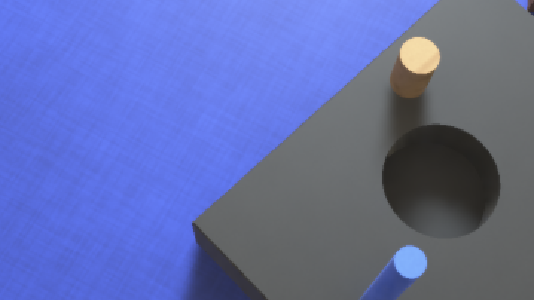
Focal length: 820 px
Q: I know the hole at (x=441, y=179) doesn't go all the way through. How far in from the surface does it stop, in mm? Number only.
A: 15
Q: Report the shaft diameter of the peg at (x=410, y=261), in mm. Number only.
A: 7
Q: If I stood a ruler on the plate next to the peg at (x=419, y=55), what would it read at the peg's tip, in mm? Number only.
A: 17
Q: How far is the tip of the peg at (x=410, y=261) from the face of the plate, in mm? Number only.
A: 56
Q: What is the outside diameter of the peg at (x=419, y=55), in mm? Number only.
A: 11
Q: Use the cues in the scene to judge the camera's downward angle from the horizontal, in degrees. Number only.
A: 70
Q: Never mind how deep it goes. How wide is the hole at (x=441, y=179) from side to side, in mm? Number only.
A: 34
